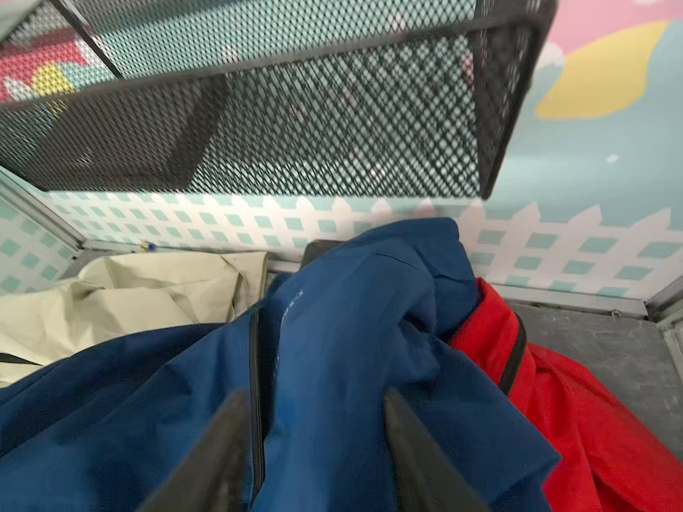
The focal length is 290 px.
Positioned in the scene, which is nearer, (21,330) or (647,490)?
(647,490)

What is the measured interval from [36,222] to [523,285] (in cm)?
106.4

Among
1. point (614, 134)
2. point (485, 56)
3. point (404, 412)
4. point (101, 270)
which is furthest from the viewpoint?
point (101, 270)

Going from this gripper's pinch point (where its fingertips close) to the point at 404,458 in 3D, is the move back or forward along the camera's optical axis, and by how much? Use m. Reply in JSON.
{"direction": "back", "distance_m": 0.019}

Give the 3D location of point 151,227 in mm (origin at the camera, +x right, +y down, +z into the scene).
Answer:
(-432, -60, 610)

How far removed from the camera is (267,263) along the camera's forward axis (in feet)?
1.901

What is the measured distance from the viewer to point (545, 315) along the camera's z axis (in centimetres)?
46.0

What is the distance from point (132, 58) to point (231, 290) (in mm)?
353

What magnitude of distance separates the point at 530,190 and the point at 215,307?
1.658ft

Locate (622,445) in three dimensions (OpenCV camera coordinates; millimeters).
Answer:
(239, 152, 276)

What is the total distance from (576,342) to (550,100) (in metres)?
0.316

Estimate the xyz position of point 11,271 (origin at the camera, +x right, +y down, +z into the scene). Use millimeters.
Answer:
(-771, 34, 597)

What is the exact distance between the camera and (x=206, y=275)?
22.27 inches

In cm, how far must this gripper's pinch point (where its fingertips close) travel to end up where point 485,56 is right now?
13.1

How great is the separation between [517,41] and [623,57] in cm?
24.4

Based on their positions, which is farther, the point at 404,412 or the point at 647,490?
the point at 647,490

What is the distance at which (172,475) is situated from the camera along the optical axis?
0.198 feet

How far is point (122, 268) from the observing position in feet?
1.990

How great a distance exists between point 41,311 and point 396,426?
63.0 cm

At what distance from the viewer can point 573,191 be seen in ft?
1.182

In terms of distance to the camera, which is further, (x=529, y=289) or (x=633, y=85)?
(x=529, y=289)

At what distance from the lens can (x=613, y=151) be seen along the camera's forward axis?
1.036 feet

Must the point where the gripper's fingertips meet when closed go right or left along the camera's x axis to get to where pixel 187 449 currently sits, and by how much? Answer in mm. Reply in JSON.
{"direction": "left", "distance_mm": 78}

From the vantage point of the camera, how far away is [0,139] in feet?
0.611

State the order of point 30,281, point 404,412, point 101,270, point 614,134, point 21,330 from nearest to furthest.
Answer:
point 404,412 → point 614,134 → point 21,330 → point 101,270 → point 30,281

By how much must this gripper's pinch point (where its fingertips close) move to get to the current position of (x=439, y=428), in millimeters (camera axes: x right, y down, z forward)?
(47, 16, 24)

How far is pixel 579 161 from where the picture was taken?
0.330m
